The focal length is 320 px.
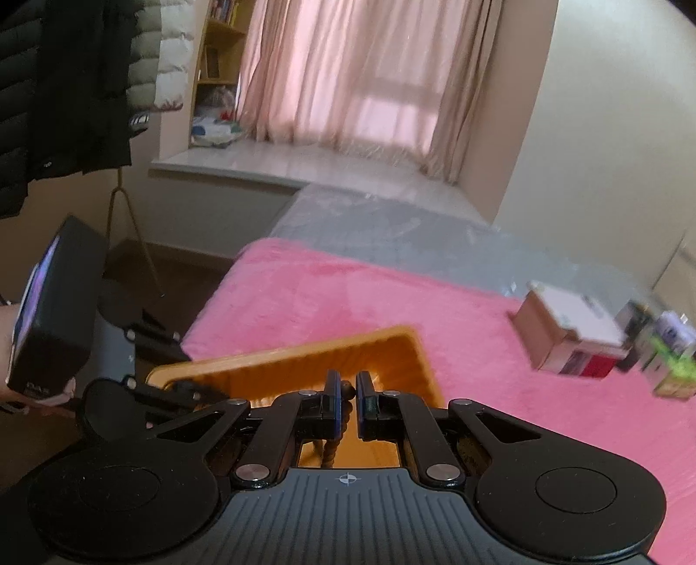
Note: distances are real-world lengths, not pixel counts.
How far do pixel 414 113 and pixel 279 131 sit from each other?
798 mm

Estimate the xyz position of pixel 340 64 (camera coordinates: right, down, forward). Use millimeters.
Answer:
(-36, -1336, 1490)

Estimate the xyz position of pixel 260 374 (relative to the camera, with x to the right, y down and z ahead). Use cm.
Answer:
(-7.3, 6.4, 26.4)

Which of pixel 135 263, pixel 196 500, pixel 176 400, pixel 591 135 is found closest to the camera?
pixel 196 500

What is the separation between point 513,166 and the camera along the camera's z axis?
1083 millimetres

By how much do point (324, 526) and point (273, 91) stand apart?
6.589ft

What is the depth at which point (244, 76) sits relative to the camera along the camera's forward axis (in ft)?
5.03

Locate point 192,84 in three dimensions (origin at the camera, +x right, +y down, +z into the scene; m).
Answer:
(-0.742, -1.033, 1.180)

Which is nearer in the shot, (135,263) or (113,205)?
(113,205)

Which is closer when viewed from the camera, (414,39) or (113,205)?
(113,205)

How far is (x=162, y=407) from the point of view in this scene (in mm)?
186

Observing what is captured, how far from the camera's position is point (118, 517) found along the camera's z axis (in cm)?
3.5

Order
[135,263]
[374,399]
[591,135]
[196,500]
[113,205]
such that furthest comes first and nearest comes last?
[135,263]
[113,205]
[591,135]
[374,399]
[196,500]

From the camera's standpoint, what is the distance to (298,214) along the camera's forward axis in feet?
2.77

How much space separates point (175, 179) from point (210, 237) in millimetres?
312

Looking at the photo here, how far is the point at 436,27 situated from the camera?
1.32m

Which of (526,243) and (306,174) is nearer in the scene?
(526,243)

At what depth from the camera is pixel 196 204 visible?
125.3 centimetres

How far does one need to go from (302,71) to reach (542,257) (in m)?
1.58

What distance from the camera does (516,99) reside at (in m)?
1.06

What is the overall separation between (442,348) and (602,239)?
1.26 metres

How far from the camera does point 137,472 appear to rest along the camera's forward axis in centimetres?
4.8

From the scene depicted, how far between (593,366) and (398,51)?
1.82 m
